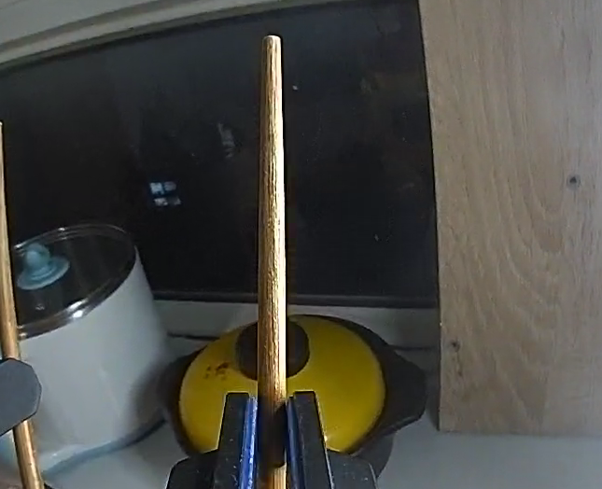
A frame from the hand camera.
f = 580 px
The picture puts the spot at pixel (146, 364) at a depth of 46 cm.
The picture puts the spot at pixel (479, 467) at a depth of 39 cm.
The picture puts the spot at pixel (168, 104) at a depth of 50 cm.
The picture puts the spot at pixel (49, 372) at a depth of 40 cm.
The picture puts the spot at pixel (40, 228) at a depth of 63 cm.
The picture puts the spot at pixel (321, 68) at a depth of 44 cm.
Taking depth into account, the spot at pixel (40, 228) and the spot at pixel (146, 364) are 27 cm apart.
